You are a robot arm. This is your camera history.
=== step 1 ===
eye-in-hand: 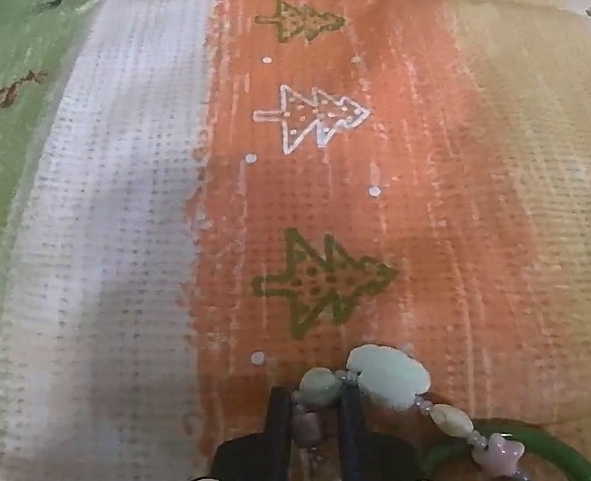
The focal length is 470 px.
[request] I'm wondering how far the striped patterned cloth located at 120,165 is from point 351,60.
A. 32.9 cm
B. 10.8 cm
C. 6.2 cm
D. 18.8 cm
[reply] B
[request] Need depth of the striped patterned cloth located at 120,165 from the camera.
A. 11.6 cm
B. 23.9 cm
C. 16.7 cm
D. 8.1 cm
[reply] C
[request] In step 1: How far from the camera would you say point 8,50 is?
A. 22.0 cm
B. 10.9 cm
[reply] A
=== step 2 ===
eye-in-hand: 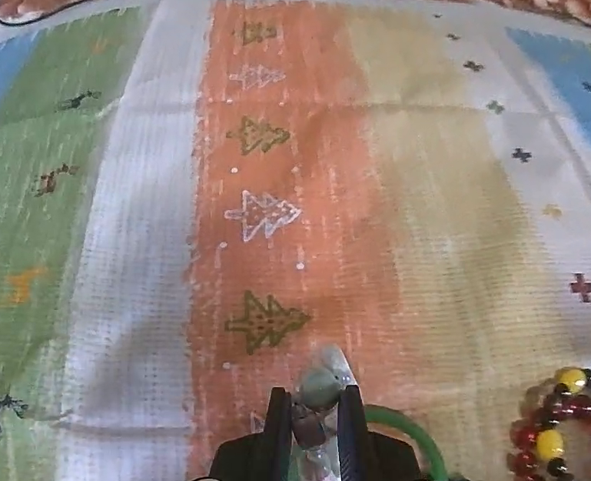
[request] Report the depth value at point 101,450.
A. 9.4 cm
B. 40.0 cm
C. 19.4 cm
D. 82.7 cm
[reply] C
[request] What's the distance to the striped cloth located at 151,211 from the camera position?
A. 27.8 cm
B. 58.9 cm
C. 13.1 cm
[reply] A
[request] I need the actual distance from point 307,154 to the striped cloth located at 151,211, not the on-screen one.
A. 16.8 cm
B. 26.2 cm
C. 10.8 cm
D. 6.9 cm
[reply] C
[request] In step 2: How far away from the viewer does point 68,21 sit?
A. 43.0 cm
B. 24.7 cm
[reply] A
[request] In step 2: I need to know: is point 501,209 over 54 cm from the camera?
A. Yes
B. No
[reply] B
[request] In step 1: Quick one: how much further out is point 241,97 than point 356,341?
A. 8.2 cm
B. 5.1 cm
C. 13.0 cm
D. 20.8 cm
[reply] B
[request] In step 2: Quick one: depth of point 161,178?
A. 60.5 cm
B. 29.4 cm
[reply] B
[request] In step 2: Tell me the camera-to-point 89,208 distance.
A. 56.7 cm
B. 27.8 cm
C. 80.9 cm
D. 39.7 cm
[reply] B
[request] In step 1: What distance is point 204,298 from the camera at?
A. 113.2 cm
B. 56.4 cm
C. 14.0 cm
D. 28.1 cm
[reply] C
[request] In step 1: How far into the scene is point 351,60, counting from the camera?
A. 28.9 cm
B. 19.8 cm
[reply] B
